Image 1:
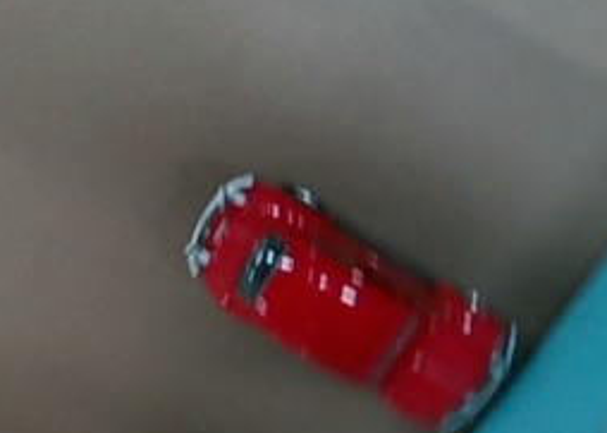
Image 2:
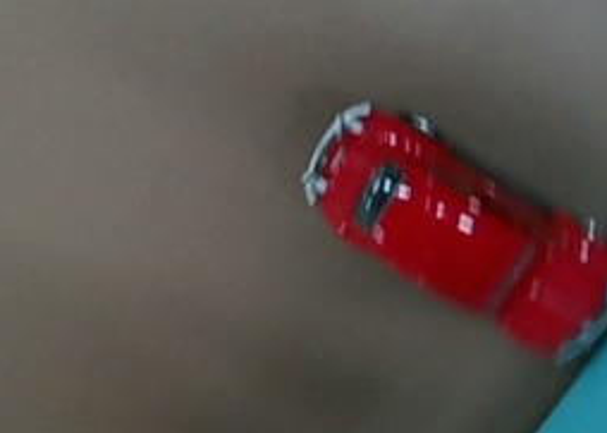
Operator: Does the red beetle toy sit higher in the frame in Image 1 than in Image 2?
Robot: no
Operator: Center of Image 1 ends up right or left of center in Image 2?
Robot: right
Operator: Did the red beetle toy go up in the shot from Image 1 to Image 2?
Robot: yes
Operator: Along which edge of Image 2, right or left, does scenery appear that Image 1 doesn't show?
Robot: left
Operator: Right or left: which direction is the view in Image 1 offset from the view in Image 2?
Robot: right
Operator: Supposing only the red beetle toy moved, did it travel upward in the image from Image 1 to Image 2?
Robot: yes
